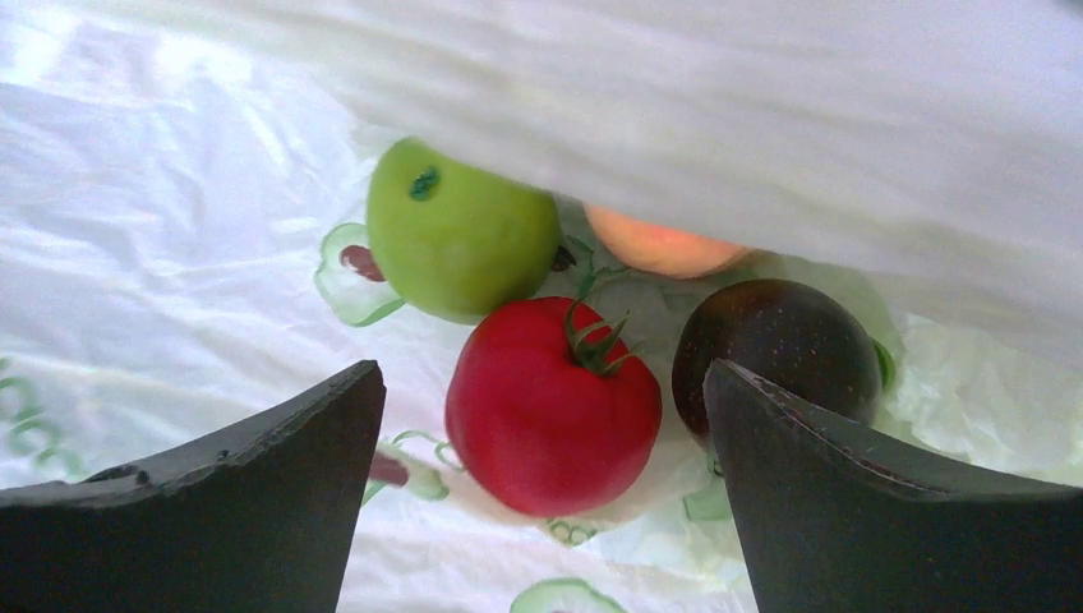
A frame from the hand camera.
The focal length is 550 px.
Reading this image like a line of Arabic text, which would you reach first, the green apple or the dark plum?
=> the dark plum
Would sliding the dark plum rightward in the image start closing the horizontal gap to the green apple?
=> no
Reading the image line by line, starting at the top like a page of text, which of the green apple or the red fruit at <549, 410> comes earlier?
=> the green apple
